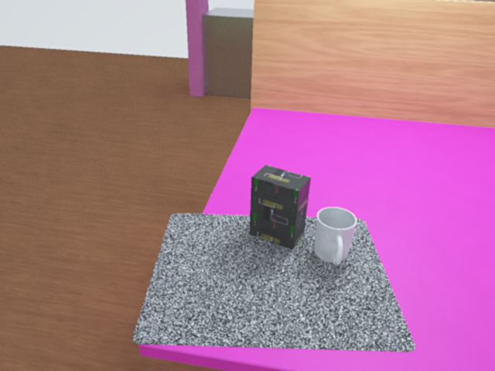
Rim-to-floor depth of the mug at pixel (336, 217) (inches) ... 3
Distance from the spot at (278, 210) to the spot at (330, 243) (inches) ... 5
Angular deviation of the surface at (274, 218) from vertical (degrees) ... 0
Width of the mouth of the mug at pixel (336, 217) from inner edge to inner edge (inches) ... 3
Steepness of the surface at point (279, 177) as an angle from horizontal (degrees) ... 0
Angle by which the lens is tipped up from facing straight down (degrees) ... 59
